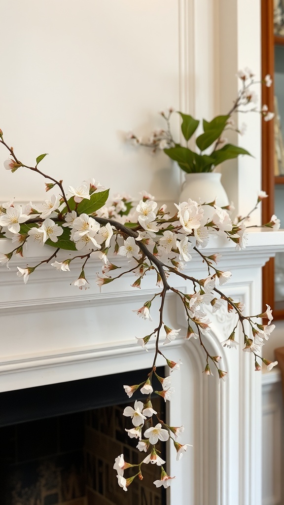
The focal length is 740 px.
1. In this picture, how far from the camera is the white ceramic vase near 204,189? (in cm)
Roughly 176.2 cm
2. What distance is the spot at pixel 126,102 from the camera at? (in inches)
Roughly 72.2 in
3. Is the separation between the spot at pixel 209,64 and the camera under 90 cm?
No
